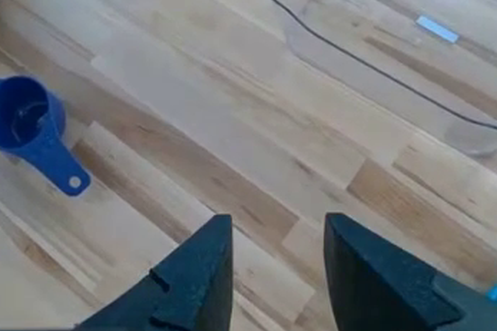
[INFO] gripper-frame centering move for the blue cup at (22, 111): 24 cm left, then 7 cm down
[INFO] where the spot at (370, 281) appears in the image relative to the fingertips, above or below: below
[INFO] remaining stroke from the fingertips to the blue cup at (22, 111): 37 cm
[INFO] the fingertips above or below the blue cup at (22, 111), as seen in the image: below
